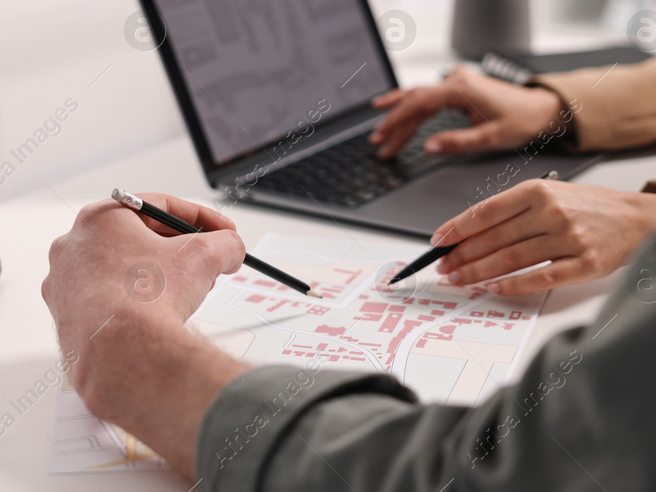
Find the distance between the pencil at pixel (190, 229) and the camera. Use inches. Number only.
35.6
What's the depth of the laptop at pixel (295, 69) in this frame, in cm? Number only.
120.5
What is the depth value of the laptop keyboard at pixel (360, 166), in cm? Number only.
115.9
